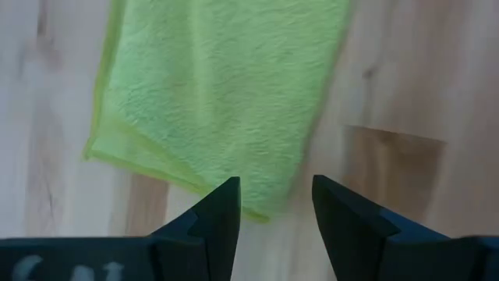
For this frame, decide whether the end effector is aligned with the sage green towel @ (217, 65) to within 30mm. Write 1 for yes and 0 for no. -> 0
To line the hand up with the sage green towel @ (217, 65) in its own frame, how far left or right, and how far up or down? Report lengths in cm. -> 2.9cm to the left; 4.8cm up.
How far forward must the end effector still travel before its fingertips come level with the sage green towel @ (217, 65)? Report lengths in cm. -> Approximately 4.8cm.
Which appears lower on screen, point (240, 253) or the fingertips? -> Point (240, 253).
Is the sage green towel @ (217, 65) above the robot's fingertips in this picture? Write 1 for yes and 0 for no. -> 1.
